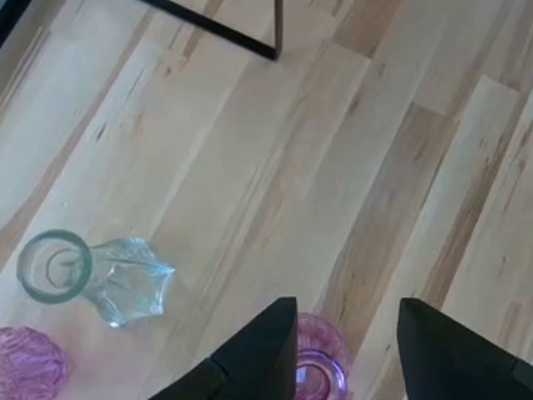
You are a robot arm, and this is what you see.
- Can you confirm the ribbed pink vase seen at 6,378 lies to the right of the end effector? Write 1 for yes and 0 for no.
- 0
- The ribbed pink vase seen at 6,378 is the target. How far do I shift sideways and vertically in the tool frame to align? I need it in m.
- 0.192 m left / 0.121 m down.
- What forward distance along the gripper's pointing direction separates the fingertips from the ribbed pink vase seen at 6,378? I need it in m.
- Roughly 0.141 m.
